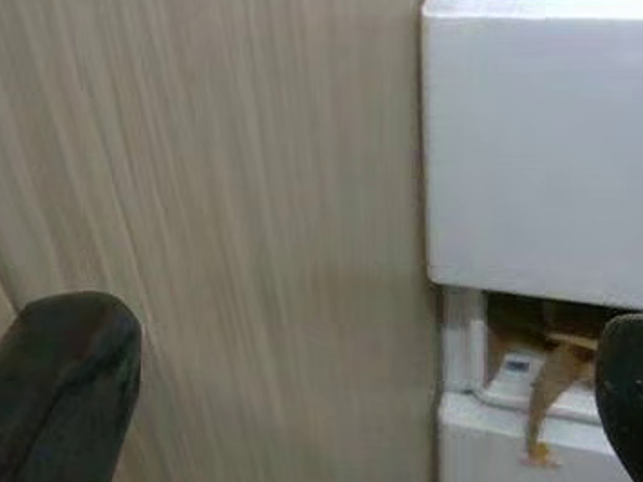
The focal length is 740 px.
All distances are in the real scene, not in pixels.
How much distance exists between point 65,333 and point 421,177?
11.06 inches

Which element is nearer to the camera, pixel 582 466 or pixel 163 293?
pixel 163 293

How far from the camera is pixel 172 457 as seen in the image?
0.136 m

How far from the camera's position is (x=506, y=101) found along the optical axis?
30.8cm

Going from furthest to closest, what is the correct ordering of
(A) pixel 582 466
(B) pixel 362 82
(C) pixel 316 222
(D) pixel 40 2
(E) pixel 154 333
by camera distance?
(A) pixel 582 466 > (B) pixel 362 82 > (C) pixel 316 222 > (E) pixel 154 333 > (D) pixel 40 2

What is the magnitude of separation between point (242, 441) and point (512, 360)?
318mm

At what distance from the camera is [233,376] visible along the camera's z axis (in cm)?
16.4

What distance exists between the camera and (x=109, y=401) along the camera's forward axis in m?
0.084

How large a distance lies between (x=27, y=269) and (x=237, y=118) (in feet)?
0.229

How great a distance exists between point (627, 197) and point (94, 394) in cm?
28.5

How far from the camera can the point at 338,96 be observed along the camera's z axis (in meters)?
0.228

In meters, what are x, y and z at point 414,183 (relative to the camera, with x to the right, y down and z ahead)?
(0.042, -0.026, 0.337)

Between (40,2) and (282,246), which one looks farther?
(282,246)

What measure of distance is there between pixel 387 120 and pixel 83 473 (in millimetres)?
220

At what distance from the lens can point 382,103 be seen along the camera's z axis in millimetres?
272

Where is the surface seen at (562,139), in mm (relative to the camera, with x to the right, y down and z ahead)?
(100, -42, 310)

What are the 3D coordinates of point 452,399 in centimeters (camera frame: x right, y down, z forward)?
(8.6, 10.4, 47.9)

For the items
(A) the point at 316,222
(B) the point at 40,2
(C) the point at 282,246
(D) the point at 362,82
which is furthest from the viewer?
(D) the point at 362,82

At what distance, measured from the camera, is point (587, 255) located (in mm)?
341

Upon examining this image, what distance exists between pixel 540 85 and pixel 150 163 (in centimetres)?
21.4

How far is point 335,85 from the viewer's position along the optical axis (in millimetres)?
223

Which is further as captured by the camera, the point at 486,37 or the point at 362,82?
the point at 486,37

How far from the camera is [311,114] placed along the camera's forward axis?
0.205m
